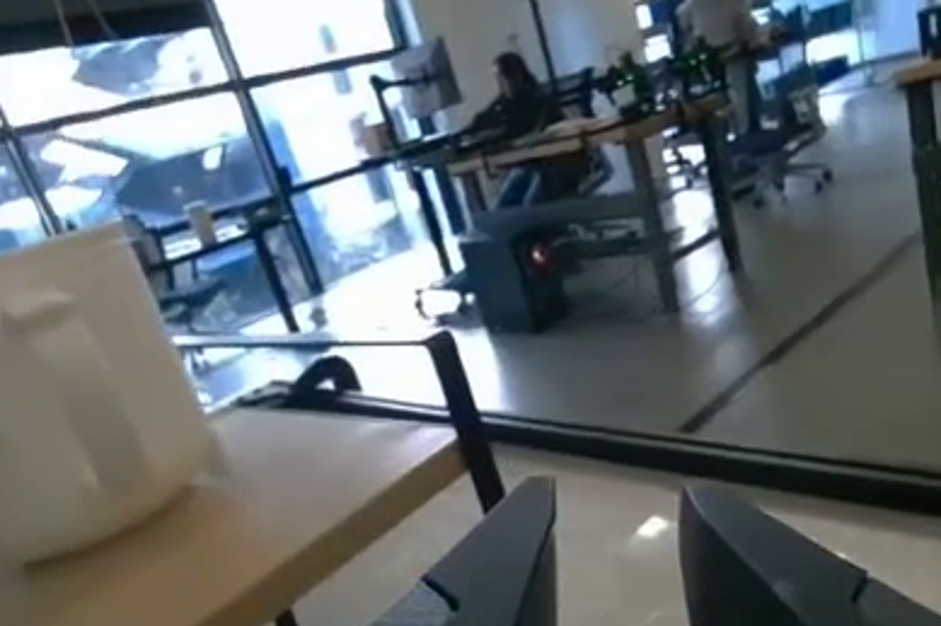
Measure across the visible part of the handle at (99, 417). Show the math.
Real span ≈ 5.6 cm
Opposite edges: (27, 293), (139, 485)
Span in the image = √((139 − 27)² + (485 − 293)²) = 222 px
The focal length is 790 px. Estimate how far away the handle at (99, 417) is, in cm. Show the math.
Distance from the camera = focal length × real span / span in the image = 790 × 5.6 / 222 = 19.9 cm
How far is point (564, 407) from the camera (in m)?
2.69
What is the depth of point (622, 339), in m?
3.18
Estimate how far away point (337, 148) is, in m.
4.52
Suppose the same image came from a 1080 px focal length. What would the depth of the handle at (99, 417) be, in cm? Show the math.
Distance from the camera = focal length × real span / span in the image = 1080 × 5.6 / 222 = 27.2 cm
